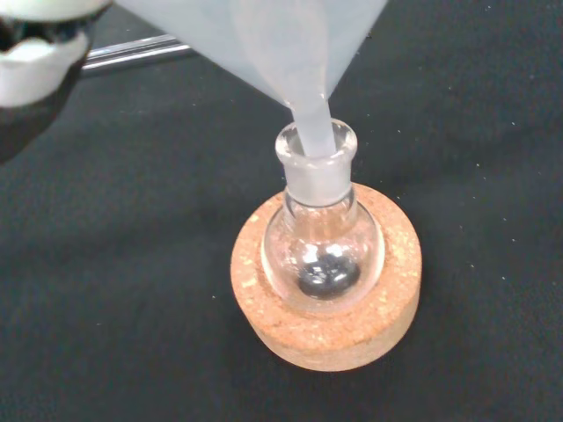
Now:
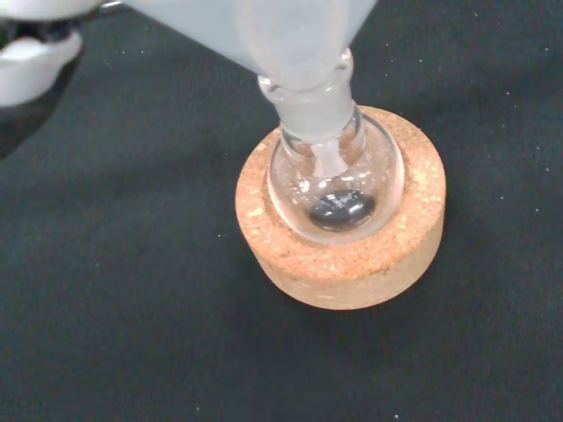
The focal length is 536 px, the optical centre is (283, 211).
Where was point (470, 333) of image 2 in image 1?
[444, 395]
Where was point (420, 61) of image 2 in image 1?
[399, 131]
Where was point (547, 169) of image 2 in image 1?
[513, 239]
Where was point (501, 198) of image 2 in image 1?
[472, 266]
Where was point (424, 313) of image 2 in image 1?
[403, 375]
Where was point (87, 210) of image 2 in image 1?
[88, 269]
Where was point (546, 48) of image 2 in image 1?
[513, 123]
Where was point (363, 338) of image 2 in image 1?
[348, 398]
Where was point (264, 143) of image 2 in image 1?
[257, 215]
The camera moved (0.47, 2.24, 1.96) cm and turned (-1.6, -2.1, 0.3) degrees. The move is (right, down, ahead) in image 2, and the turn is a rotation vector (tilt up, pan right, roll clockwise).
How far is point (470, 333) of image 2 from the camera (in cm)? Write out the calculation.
Same point in image 1: (444, 395)
Lens distortion: small
Corrected for the turn = (444, 395) rotated by (1.6, 2.1, -0.3) degrees = (465, 380)
Disparity in y = 380 - 333 = 47 px
Pixels from centre = 380 - 211 = 169 px
Depth = (focal length * move down - pixels from centre * move ahead) / disparity = (536 * 2.24 - 169 * 1.96) / 47 = (1200.64 - 331.24) / 47 = 869.4 / 47 = 18.5 cm
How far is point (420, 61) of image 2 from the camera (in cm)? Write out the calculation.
Same point in image 1: (399, 131)
Lens distortion: small
Corrected for the turn = (399, 131) rotated by (1.6, 2.1, -0.3) degrees = (420, 114)
Disparity in y = 114 - 61 = 53 px
Pixels from centre = 114 - 211 = -97 px
Depth = (focal length * move down - pixels from centre * move ahead) / disparity = (536 * 2.24 - (-97) * 1.96) / 53 = (1200.64 - (-190.12)) / 53 = 1390.76 / 53 = 26.2 cm
